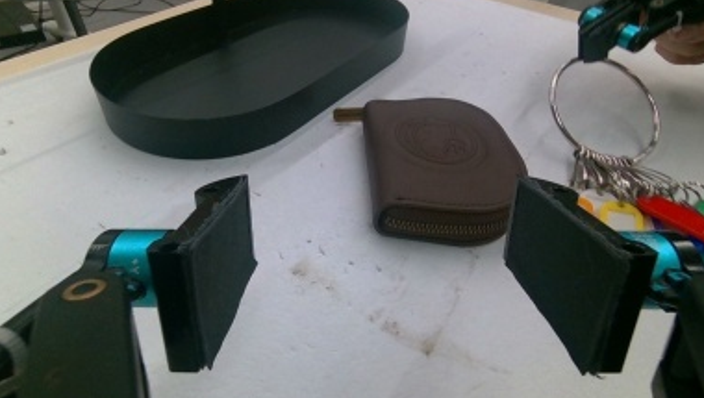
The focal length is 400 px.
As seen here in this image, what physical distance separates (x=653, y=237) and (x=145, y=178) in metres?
0.239

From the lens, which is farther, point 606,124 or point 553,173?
point 606,124

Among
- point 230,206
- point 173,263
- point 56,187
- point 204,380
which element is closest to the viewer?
point 173,263

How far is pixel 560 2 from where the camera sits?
2.469 metres

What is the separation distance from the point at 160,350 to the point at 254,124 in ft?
0.455

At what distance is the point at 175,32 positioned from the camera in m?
0.331

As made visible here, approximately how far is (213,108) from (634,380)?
28.9 cm

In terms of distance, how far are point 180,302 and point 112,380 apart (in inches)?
0.95

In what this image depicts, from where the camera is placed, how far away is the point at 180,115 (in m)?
0.282

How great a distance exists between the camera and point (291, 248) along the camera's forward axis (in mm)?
206

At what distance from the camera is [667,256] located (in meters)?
0.079

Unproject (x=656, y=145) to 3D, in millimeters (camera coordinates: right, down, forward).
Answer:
(228, -40, 302)

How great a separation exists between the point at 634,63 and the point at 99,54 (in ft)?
1.577

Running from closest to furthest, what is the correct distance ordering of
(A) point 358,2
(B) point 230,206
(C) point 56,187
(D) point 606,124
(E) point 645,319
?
(B) point 230,206, (E) point 645,319, (C) point 56,187, (D) point 606,124, (A) point 358,2

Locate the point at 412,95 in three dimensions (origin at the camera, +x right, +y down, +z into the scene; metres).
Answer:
(0.049, -0.084, 0.327)

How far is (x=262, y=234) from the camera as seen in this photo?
0.211 meters

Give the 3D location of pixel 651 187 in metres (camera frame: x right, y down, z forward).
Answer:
(0.185, -0.007, 0.251)

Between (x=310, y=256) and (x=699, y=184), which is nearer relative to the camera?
(x=310, y=256)

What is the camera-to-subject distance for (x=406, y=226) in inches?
8.14

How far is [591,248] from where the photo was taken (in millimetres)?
77

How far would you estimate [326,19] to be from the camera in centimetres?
42.5

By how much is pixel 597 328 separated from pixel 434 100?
21.9 cm

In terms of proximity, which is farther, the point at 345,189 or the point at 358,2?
the point at 358,2
